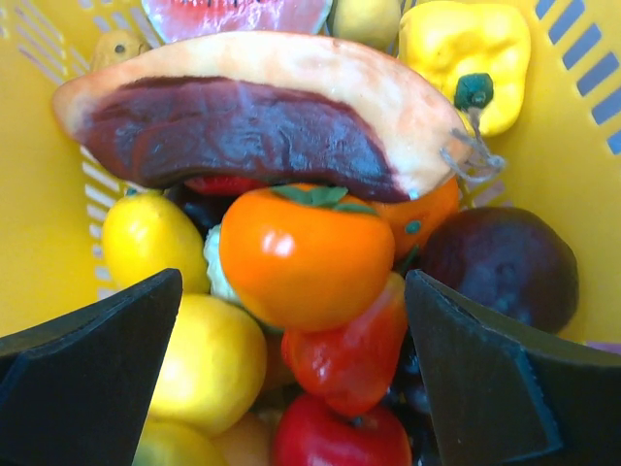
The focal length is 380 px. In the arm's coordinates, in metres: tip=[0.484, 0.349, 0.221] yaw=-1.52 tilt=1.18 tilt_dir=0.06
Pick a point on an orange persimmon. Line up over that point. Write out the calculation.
Orange persimmon: at (307, 249)
Where the gripper would land: (291, 280)
Gap right in the image ≈ 0.007 m
Gap up in the image ≈ 0.011 m
Image right, in the arm's axes = (cos(yaw), sin(yaw)) = (cos(-1.52), sin(-1.52)) = (0.051, -0.999)
Image up, in the arm's axes = (-sin(yaw), cos(yaw)) = (0.999, 0.051)
Move = gap right × image right + gap up × image up = 0.007 × (0.051, -0.999) + 0.011 × (0.999, 0.051) = (0.011, -0.006) m
Target = tip + move = (0.484, 0.349) + (0.011, -0.006) = (0.495, 0.343) m
Distance to move = √(0.011² + (-0.006)²) = 0.013 m
Lined up to begin with (within 0.02 m)? 0.013 < 0.02, so yes
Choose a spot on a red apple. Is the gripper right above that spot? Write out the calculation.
Red apple: at (315, 436)
Where the gripper would land: (291, 280)
Gap right in the image ≈ 0.008 m
Gap up in the image ≈ -0.070 m
Image right, in the arm's axes = (cos(yaw), sin(yaw)) = (cos(-1.52), sin(-1.52)) = (0.051, -0.999)
Image up, in the arm's axes = (-sin(yaw), cos(yaw)) = (0.999, 0.051)
Move = gap right × image right + gap up × image up = 0.008 × (0.051, -0.999) + (-0.070) × (0.999, 0.051) = (-0.070, -0.012) m
Target = tip + move = (0.484, 0.349) + (-0.070, -0.012) = (0.414, 0.337) m
Distance to move = √((-0.070)² + (-0.012)²) = 0.071 m
Lined up (within 0.02 m)? 0.071 ≥ 0.02, so no
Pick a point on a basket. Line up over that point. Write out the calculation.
Basket: at (561, 149)
Where the gripper would land: (291, 280)
Gap right in the image ≈ 0.137 m
Gap up in the image ≈ 0.071 m
Image right, in the arm's axes = (cos(yaw), sin(yaw)) = (cos(-1.52), sin(-1.52)) = (0.051, -0.999)
Image up, in the arm's axes = (-sin(yaw), cos(yaw)) = (0.999, 0.051)
Move = gap right × image right + gap up × image up = 0.137 × (0.051, -0.999) + 0.071 × (0.999, 0.051) = (0.078, -0.133) m
Target = tip + move = (0.484, 0.349) + (0.078, -0.133) = (0.562, 0.216) m
Distance to move = √(0.078² + (-0.133)²) = 0.154 m
Lined up to begin with (within 0.02 m)? 0.154 ≥ 0.02, so no
